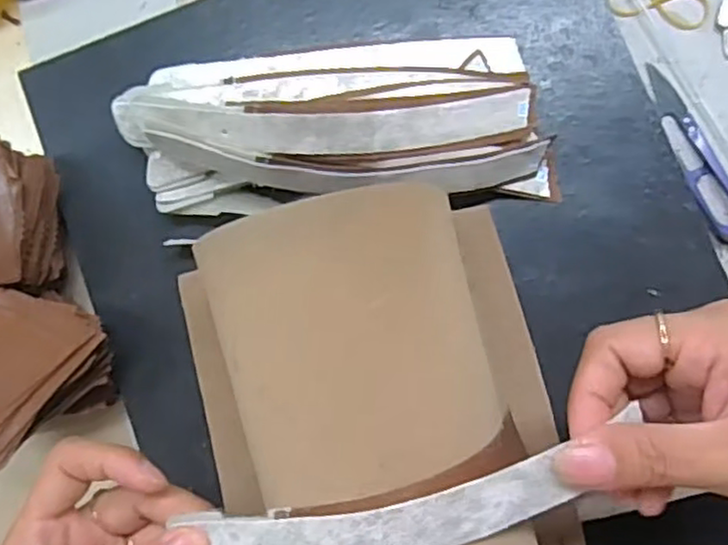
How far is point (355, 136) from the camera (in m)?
0.31
